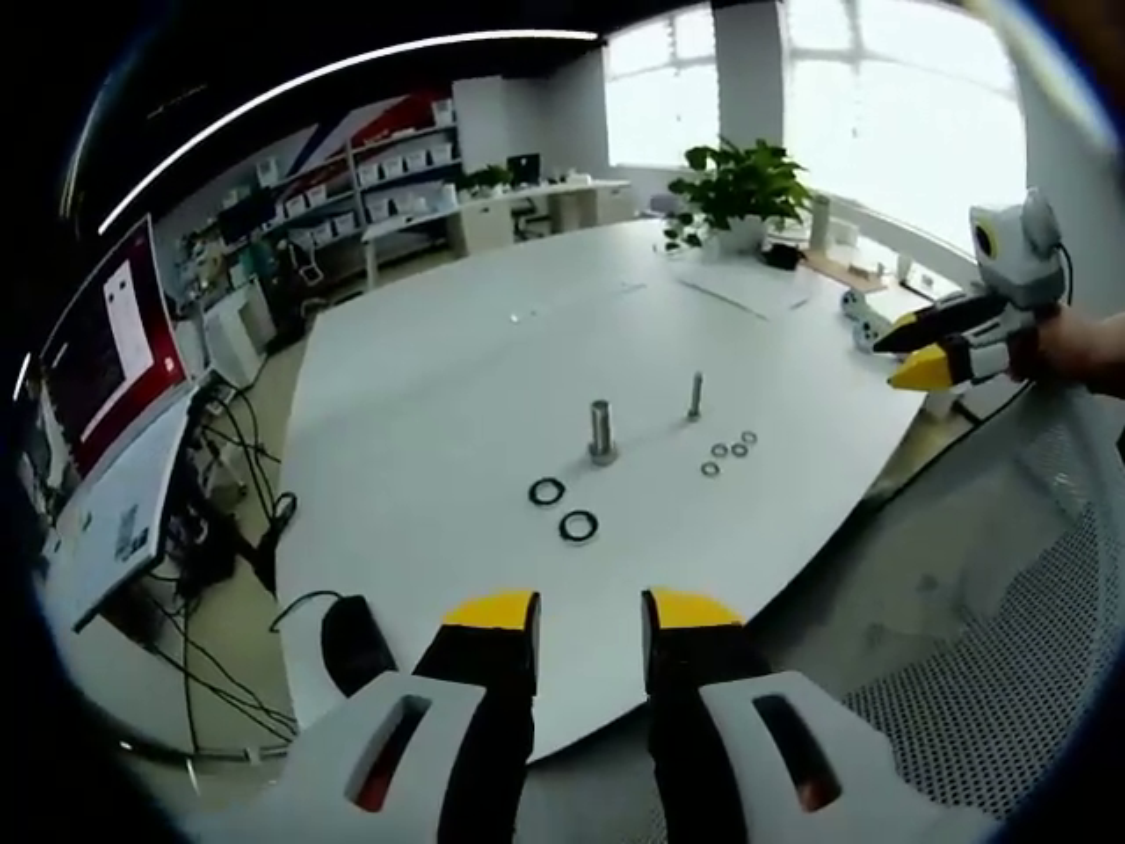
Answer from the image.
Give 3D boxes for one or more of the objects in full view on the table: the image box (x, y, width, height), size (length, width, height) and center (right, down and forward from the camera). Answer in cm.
1. large metal bolt: [589, 399, 28, 67]; [2.3, 1.5, 6.4]; [3.8, 1.3, 36.4] cm

